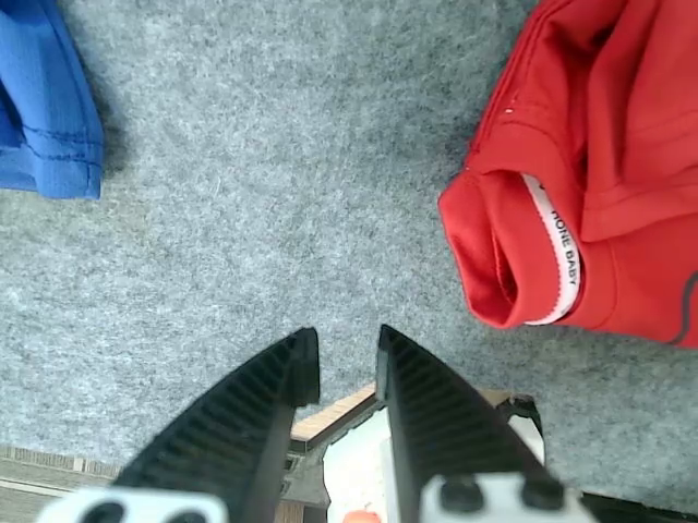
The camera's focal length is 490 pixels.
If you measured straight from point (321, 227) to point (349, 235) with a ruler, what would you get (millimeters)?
9 mm

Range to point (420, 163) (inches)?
5.6 in

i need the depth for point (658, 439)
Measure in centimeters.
22.5 cm

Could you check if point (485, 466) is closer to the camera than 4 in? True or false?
True

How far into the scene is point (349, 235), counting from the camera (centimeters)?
15.2 cm

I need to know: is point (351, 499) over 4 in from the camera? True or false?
True

